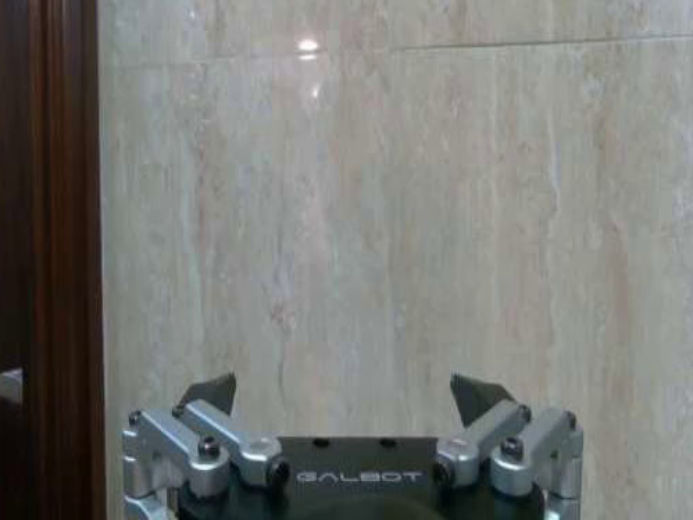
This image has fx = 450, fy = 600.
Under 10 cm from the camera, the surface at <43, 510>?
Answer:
no
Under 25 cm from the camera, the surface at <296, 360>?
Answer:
no
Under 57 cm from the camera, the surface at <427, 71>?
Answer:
yes
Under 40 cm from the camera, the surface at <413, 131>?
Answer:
yes
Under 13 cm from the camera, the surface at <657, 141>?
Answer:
no
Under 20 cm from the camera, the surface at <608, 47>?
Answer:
no
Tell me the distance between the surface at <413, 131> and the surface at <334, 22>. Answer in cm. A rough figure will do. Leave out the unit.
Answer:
8
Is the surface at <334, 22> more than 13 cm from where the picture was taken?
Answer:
yes
